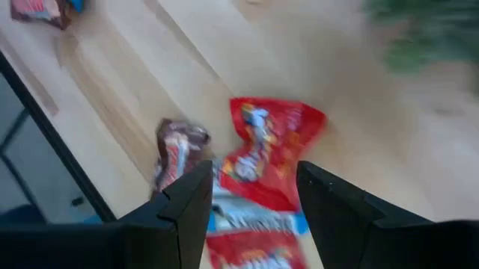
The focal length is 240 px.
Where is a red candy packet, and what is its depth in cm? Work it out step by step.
Pixel: (278, 124)
Edges: (264, 205), (280, 100)
Size in pixels = sqrt((280 - 264)^2 + (205 - 100)^2) = 106 px
Actual size ≈ 7.5 cm
Distance from the camera = focal length * actual size / size in pixels = 240 * 7.5 / 106 = 17.0 cm
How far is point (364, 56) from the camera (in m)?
0.16
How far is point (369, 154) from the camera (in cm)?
16.7
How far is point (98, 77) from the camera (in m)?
0.24
